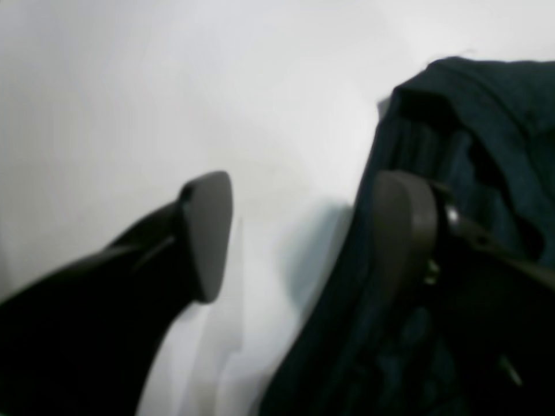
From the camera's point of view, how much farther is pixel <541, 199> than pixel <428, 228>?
57 millimetres, approximately.
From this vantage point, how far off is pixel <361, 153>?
That's 139 millimetres.
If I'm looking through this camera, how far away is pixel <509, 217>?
Pixel <509, 217> sits about 133 millimetres away.
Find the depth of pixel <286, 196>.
Looks like 139 millimetres.
